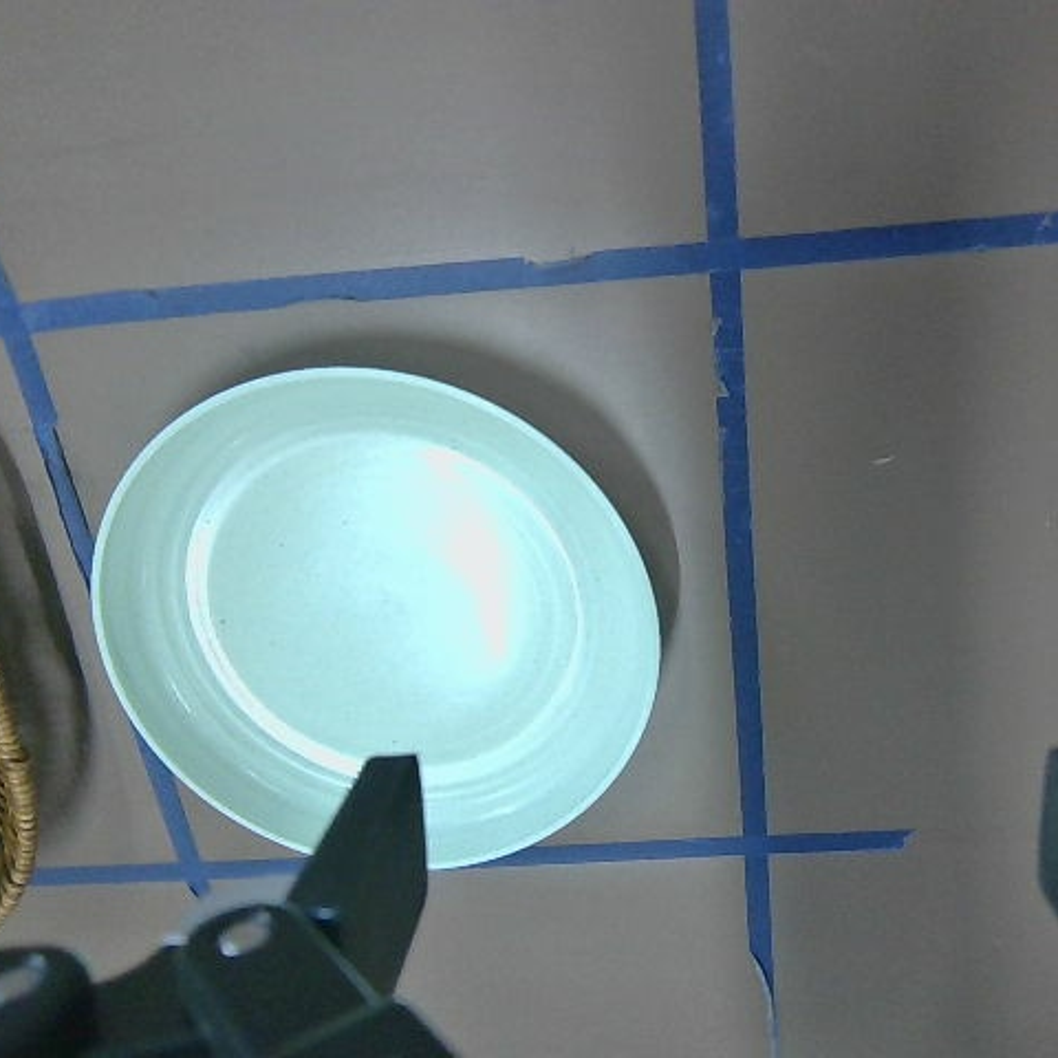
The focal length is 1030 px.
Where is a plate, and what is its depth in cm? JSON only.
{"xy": [353, 563], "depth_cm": 36.6}
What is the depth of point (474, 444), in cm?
34.1
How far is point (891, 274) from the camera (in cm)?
32.5
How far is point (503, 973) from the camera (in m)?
0.452
